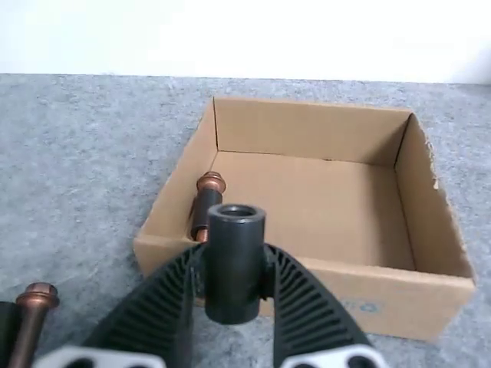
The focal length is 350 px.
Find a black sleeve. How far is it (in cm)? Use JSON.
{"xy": [234, 261], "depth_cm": 11.2}
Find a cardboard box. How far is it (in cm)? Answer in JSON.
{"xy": [430, 208], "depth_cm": 20.0}
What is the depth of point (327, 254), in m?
0.22
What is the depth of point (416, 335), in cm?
17.2
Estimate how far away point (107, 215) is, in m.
0.24
